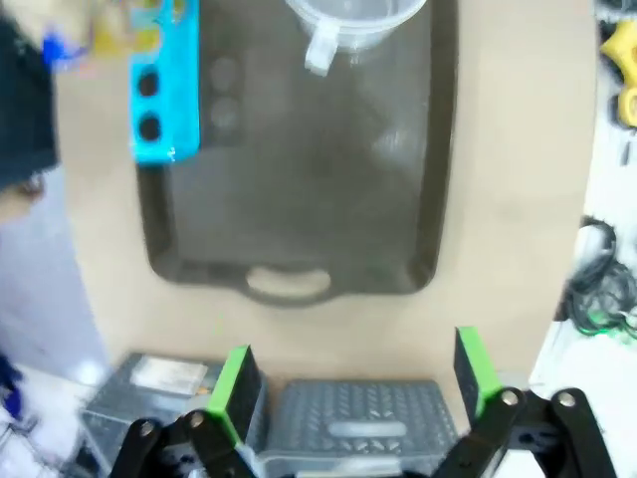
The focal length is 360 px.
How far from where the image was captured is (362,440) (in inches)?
13.08

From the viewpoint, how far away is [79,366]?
1723 mm

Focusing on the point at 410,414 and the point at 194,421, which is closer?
the point at 194,421

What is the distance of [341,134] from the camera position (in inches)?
12.36

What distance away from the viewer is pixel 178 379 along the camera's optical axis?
38.7 centimetres

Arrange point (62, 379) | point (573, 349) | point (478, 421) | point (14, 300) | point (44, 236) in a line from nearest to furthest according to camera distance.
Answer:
point (478, 421)
point (573, 349)
point (44, 236)
point (14, 300)
point (62, 379)

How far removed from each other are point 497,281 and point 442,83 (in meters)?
0.223

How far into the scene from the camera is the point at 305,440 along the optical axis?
33.2 centimetres

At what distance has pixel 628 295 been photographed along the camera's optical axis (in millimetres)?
473

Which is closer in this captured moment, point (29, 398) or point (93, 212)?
point (93, 212)

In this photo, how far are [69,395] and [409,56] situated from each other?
257.9 cm

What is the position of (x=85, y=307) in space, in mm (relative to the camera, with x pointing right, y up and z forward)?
(-1188, -317, 1543)

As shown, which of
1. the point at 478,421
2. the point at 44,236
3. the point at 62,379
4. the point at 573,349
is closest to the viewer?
the point at 478,421

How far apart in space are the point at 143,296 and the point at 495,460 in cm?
41.3

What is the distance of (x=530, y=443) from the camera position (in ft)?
0.263

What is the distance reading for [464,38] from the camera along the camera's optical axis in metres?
0.277

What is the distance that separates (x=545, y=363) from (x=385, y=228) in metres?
0.510

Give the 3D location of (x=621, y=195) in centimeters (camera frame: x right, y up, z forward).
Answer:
(50.8, 8.2, 45.2)

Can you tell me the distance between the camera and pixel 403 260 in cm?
36.1

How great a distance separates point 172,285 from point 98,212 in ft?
0.400

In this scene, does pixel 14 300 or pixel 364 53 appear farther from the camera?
pixel 14 300

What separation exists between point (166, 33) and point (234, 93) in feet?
0.286

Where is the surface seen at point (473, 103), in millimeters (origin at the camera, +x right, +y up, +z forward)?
(144, 133, 301)
